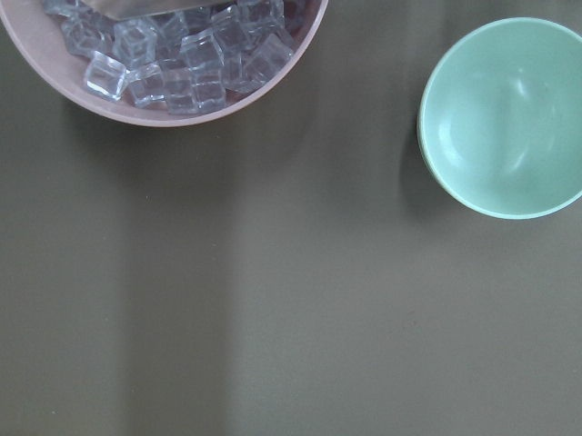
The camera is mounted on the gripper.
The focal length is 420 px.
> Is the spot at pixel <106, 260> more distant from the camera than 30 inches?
No.
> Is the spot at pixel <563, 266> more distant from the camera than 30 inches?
No.
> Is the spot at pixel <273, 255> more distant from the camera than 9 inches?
Yes.
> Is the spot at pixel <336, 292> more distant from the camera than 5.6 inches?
Yes.
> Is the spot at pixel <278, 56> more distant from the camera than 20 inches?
No.
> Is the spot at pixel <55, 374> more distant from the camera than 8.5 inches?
Yes.
